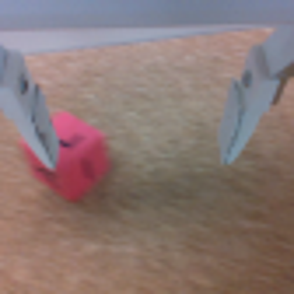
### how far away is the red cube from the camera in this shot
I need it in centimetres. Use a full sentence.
The depth of the red cube is 21.1 cm.

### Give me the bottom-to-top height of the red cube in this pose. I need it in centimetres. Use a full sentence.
The red cube stands 3.7 cm high.

